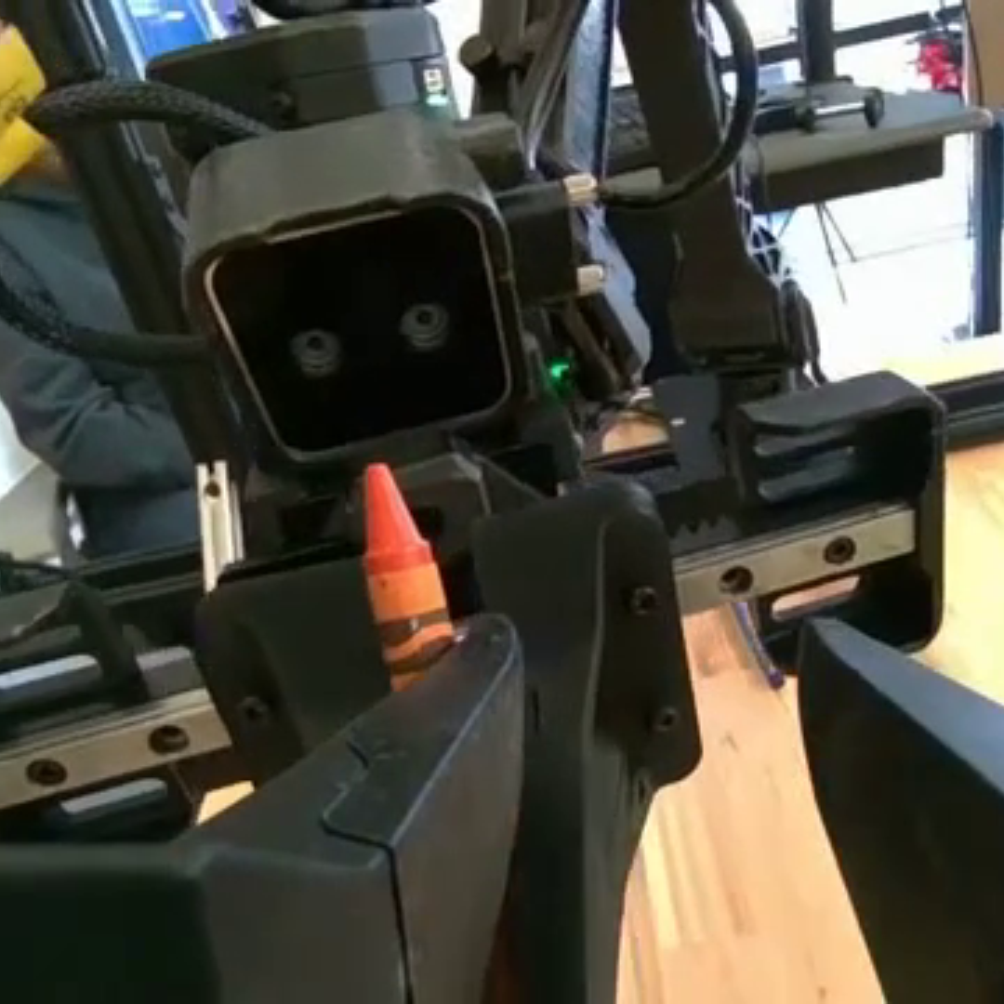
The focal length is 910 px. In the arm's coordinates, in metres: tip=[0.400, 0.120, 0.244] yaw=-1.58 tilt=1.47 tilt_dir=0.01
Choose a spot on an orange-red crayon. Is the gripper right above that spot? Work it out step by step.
Orange-red crayon: at (411, 612)
Where the gripper would land: below the picture
Error right in the picture ≈ -0.030 m
Error up in the picture ≈ 0.001 m
Picture right, in the arm's axes = (cos(yaw), sin(yaw)) = (cos(-1.58), sin(-1.58)) = (-0.009, -1.000)
Picture up, in the arm's axes = (-sin(yaw), cos(yaw)) = (1.000, -0.009)
Move = error right × picture right + error up × picture up = -0.030 × (-0.009, -1.000) + 0.001 × (1.000, -0.009) = (0.001, 0.030) m
New position = tip + move = (0.400, 0.120) + (0.001, 0.030) = (0.401, 0.150) m
Distance to move = √(0.001² + 0.030²) = 0.030 m
Lined up (within 0.02 m)? 0.030 ≥ 0.02, so no
